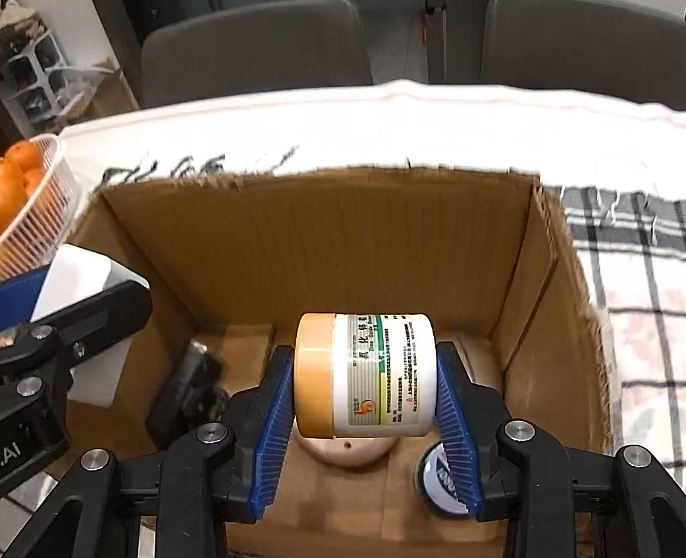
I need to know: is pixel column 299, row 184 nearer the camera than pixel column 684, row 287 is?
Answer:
Yes.
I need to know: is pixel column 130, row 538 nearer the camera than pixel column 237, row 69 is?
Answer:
Yes.
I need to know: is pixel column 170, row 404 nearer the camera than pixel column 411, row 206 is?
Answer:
No.
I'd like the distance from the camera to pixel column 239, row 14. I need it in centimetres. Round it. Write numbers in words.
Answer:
Forty-seven centimetres.
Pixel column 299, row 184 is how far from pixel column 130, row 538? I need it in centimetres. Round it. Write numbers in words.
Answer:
Fifteen centimetres.
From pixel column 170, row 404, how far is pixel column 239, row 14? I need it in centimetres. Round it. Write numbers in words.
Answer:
Fifty-one centimetres.
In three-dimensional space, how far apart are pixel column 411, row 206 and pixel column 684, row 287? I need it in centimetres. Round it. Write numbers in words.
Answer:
Twenty-seven centimetres.
